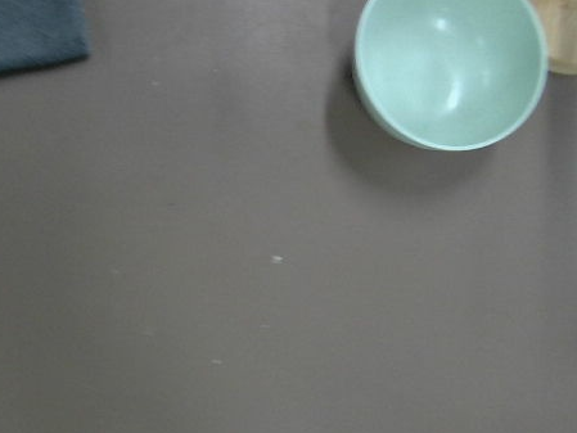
Now find how far the spot at pixel (x=166, y=377) is from the spot at pixel (x=310, y=174). Answer in cm. Just the number.
=> 18.0
Depth reading at the spot at pixel (x=23, y=140)? Answer in cm. Just the number.
=> 40.9
How far from the camera would you say the spot at pixel (x=166, y=377) is? Answer in cm. Just the number.
=> 41.4
The spot at pixel (x=450, y=72) is how far from the camera? Answer in cm. Just the number.
=> 45.8
What's the distance between the spot at pixel (x=201, y=225) and the spot at pixel (x=450, y=72)? Answer in cm. Just the number.
=> 22.0
camera to the spot at pixel (x=310, y=174) distance pls
Answer in cm. Just the number.
=> 44.3
Could you tell me how far apart the spot at pixel (x=23, y=140) and the spot at pixel (x=386, y=150) really are? Answer in cm. Just the number.
=> 26.4
